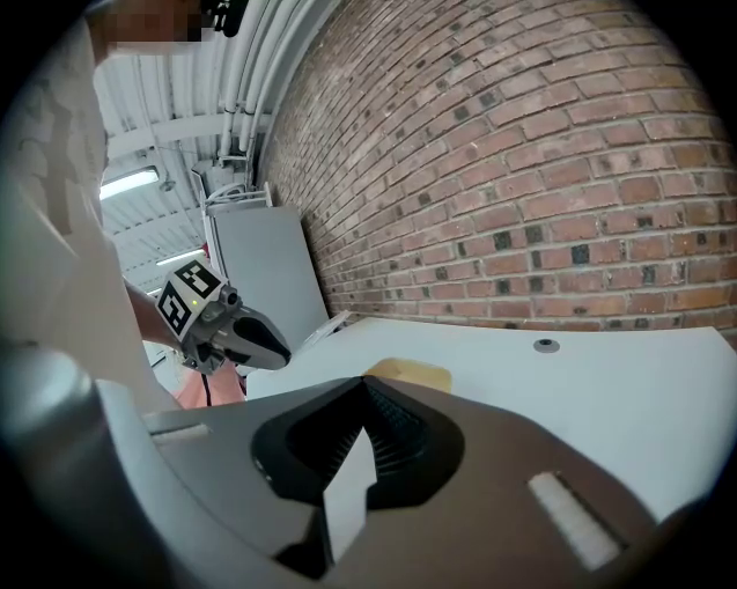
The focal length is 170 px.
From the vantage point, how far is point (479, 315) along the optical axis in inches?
18.02

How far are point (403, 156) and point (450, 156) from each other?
16.2 cm

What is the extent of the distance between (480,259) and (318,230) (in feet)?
2.92

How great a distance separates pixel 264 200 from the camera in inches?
53.26

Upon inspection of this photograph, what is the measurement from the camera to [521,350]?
297 mm

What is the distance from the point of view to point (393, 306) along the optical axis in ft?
2.37

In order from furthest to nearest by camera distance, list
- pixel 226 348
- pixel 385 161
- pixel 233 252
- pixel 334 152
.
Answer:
pixel 233 252 → pixel 334 152 → pixel 385 161 → pixel 226 348

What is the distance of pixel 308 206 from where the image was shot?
1.01m

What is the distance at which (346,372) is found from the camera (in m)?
0.45

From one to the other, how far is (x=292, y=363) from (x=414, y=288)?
1.679 ft

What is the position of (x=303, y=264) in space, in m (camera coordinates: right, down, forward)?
(-0.397, -0.184, 1.025)

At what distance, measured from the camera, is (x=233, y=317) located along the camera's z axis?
211mm

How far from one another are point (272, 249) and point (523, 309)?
1126 mm

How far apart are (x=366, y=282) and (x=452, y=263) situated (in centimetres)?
42.7

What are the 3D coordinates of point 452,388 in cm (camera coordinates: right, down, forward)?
(15.7, 17.5, 28.5)

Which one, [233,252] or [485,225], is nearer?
[485,225]

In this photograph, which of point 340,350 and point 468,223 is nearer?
point 468,223

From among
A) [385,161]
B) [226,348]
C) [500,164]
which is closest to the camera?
[226,348]

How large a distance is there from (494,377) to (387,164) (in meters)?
0.67

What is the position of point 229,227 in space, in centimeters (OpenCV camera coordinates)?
(-73.8, -35.6, 75.0)

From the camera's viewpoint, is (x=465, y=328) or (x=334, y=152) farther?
(x=334, y=152)

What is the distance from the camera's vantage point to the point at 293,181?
107.7 cm

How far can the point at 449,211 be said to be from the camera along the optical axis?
43.1cm
